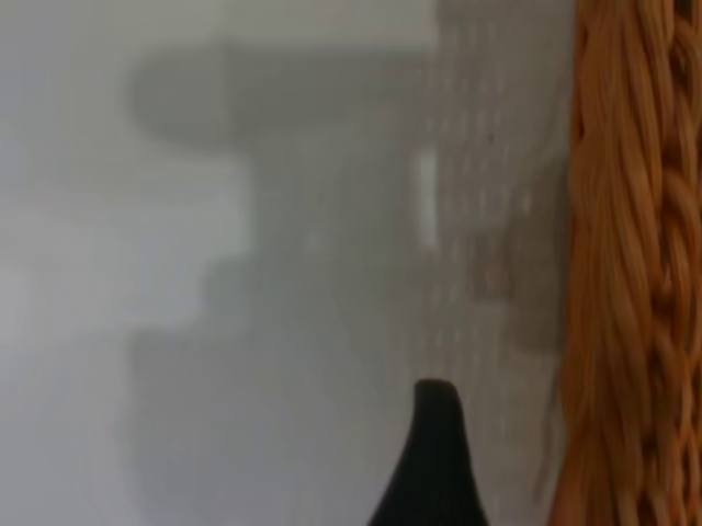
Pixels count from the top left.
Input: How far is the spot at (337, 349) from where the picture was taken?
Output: approx. 0.211 metres
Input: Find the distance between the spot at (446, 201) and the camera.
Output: approx. 0.205 metres
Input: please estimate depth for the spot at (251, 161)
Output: approx. 0.202 metres
